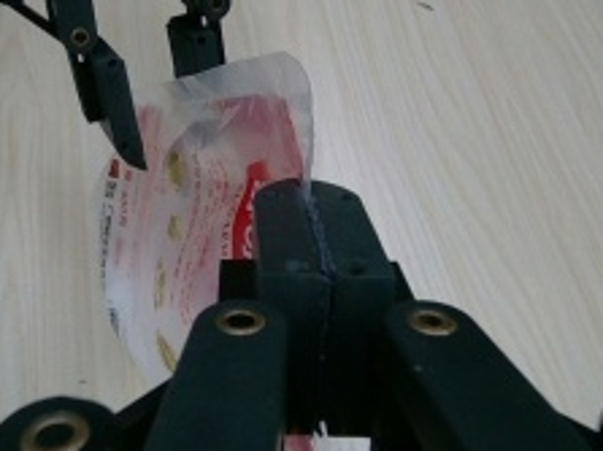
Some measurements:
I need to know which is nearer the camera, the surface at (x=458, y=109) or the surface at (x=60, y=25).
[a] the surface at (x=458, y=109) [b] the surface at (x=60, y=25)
b
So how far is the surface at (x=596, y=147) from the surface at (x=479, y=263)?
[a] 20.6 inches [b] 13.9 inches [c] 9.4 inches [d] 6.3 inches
d
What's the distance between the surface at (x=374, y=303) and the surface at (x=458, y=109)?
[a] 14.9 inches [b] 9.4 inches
a
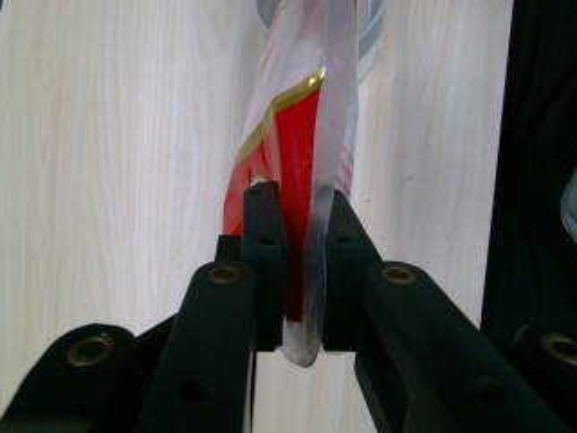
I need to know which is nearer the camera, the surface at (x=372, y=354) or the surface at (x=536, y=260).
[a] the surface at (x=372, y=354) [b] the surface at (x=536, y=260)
a
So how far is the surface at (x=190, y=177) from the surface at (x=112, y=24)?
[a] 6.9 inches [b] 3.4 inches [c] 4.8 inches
a
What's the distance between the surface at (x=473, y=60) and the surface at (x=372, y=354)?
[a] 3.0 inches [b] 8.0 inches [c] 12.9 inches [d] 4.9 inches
c
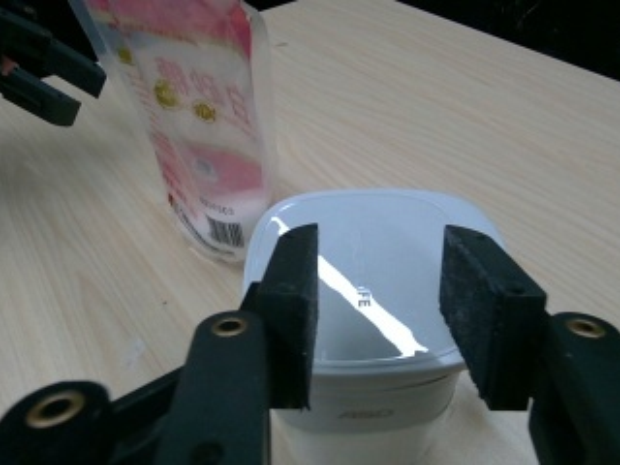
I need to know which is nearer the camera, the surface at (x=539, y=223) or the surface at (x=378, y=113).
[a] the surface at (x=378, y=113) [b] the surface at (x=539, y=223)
b
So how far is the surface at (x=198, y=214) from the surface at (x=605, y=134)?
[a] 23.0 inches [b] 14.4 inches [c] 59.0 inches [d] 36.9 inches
b
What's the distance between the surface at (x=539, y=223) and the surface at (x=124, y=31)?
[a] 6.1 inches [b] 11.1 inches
b
